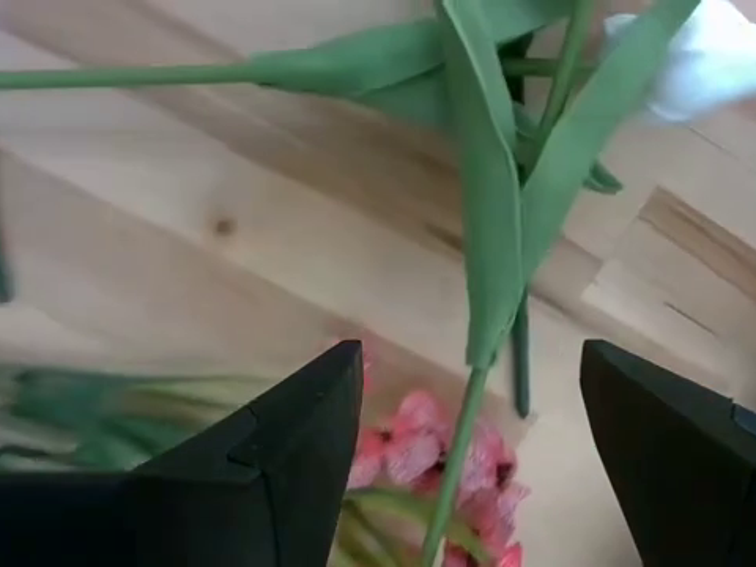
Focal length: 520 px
Would the white tulip bloom near column 728, row 63 get closer to the centre if the camera's view shifted right?
Yes.
Is the right half of the image free of the white tulip bloom near column 728, row 63?
No.
